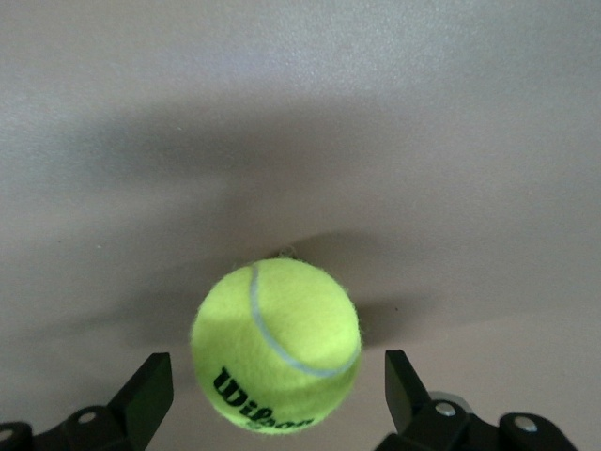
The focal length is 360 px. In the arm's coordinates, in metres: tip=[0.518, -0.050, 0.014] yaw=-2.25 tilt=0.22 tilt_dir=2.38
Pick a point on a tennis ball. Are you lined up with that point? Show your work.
Tennis ball: at (275, 347)
Going straight down, the gripper lands at: (278, 359)
Offset right in the picture ~ 0.003 m
Offset up in the picture ~ 0.030 m
Picture right, in the arm's axes = (cos(yaw), sin(yaw)) = (cos(-2.25), sin(-2.25)) = (-0.628, -0.778)
Picture up, in the arm's axes = (-sin(yaw), cos(yaw)) = (0.778, -0.628)
Move = offset right * picture right + offset up * picture up = 0.003 * (-0.628, -0.778) + 0.030 * (0.778, -0.628) = (0.021, -0.021) m
Target = tip + move = (0.518, -0.050) + (0.021, -0.021) = (0.539, -0.071) m
Distance to move = sqrt(0.021**2 + (-0.021)**2) = 0.030 m
Lined up (within 0.02 m)? 0.030 >= 0.02, so no
